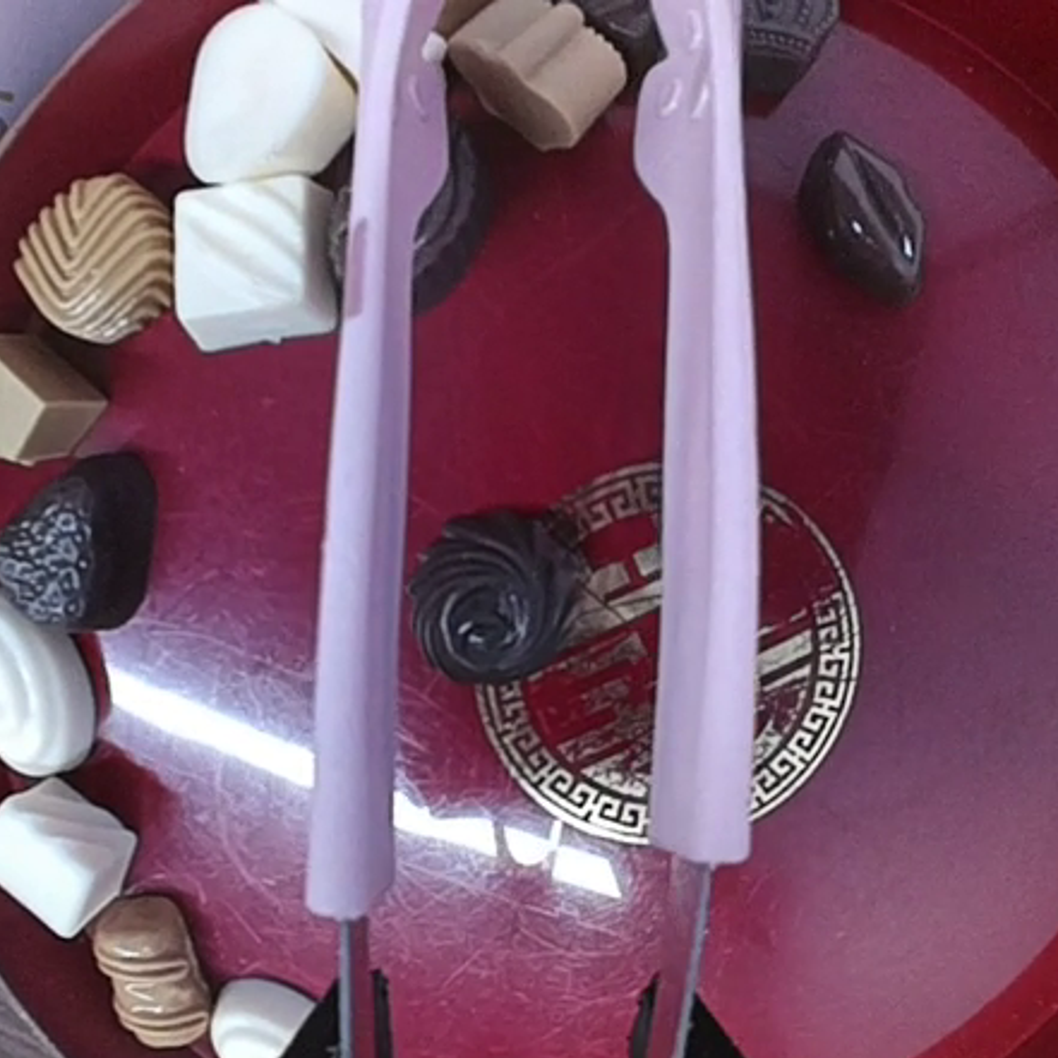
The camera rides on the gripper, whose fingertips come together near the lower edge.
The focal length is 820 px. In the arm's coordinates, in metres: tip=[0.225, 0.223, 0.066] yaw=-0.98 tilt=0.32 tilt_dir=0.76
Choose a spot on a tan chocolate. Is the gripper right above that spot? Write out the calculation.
Tan chocolate: pixel (140, 936)
Going straight down, the gripper lands at: (525, 833)
Gap right in the image: about -0.076 m
Gap up in the image: about -0.022 m
Image right, in the arm's axes = (cos(yaw), sin(yaw)) = (cos(-0.98), sin(-0.98)) = (0.557, -0.830)
Image up, in the arm's axes = (-sin(yaw), cos(yaw)) = (0.830, 0.557)
Move = gap right * image right + gap up * image up = -0.076 * (0.557, -0.830) + (-0.022) * (0.830, 0.557) = (-0.061, 0.051) m
New position = tip + move = (0.225, 0.223) + (-0.061, 0.051) = (0.164, 0.274) m
Length of the move = sqrt((-0.061)^2 + 0.051^2) = 0.080 m
Lined up (within 0.02 m)? 0.080 >= 0.02, so no
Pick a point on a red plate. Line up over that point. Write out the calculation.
Red plate: pixel (999, 874)
Going straight down, the gripper lands at: (525, 833)
Gap right in the image: about 0.103 m
Gap up in the image: about -0.019 m
Image right, in the arm's axes = (cos(yaw), sin(yaw)) = (cos(-0.98), sin(-0.98)) = (0.557, -0.830)
Image up, in the arm's axes = (-sin(yaw), cos(yaw)) = (0.830, 0.557)
Move = gap right * image right + gap up * image up = 0.103 * (0.557, -0.830) + (-0.019) * (0.830, 0.557) = (0.042, -0.096) m
New position = tip + move = (0.225, 0.223) + (0.042, -0.096) = (0.267, 0.127) m
Length of the move = sqrt(0.042^2 + (-0.096)^2) = 0.105 m
Lined up already (within 0.02 m)? 0.105 >= 0.02, so no
